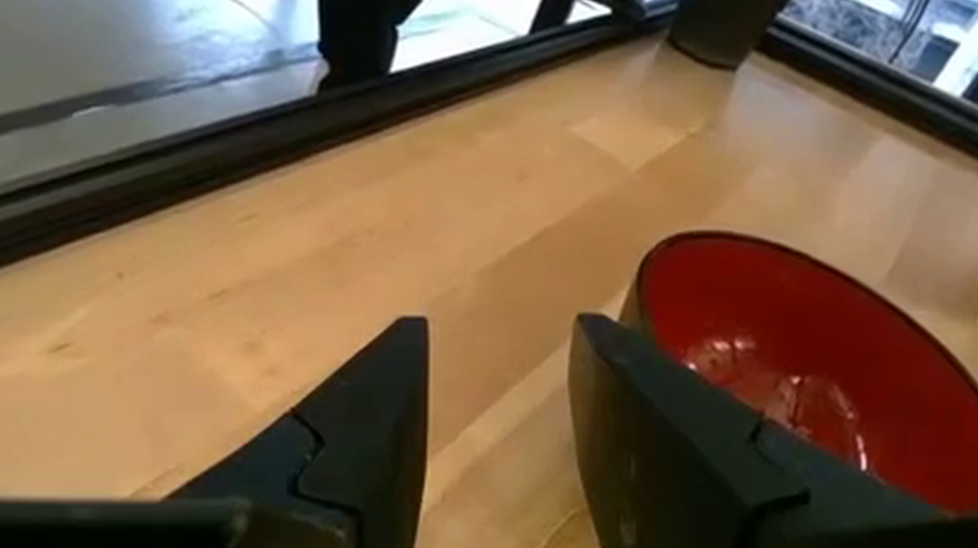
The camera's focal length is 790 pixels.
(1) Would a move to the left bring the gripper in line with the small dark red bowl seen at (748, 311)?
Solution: no
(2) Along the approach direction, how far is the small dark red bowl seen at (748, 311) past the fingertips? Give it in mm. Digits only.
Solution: 159
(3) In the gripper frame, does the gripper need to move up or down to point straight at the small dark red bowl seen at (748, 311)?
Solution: down
